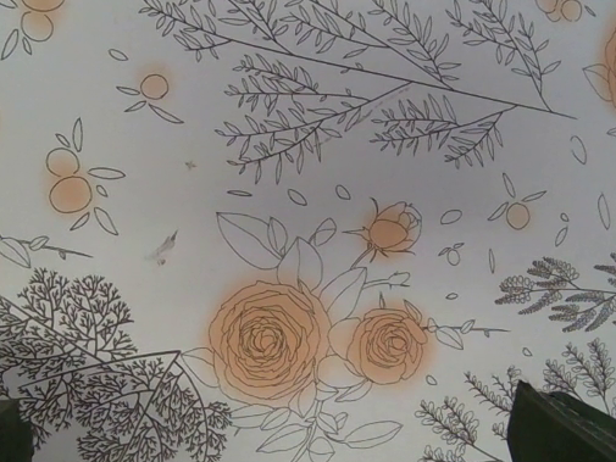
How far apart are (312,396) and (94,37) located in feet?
0.441

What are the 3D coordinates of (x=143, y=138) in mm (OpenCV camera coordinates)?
(-52, -29, 161)

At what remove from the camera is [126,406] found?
0.527 feet

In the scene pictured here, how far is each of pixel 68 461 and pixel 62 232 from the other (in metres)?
0.072

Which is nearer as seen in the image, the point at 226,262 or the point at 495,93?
the point at 226,262

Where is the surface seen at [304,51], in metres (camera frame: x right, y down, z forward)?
(-0.002, -0.059, 0.173)

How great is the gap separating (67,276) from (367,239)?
0.097 meters

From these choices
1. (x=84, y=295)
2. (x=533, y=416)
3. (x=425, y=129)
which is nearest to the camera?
(x=533, y=416)

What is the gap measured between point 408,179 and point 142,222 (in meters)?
0.089

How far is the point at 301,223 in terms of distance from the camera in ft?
0.568

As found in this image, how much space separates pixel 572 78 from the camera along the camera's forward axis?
196 millimetres

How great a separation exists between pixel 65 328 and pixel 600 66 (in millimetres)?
207

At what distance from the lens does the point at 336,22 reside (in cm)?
17.5

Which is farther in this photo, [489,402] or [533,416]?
[489,402]

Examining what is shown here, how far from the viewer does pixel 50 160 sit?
6.10 inches

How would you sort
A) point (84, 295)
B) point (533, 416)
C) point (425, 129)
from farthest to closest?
1. point (425, 129)
2. point (84, 295)
3. point (533, 416)

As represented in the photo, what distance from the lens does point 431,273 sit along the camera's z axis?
0.603 feet

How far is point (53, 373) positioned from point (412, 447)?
0.401 feet

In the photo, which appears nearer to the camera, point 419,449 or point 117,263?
point 117,263

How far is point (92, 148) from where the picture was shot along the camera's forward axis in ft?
0.518

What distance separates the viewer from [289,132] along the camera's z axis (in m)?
0.172

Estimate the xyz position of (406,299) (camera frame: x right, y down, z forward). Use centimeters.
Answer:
(3.3, 2.3, 18.2)

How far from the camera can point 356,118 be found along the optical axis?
0.177 meters
